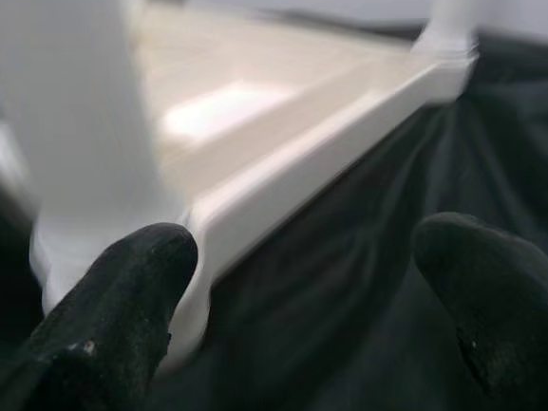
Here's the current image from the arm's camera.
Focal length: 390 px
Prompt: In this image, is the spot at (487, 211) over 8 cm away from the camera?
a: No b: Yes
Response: b

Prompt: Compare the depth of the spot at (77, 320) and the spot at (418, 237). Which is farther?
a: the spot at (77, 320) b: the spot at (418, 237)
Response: b

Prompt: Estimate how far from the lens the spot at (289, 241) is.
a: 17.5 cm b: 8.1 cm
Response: a

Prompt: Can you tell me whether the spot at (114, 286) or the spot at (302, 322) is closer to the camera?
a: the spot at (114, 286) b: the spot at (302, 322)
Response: a

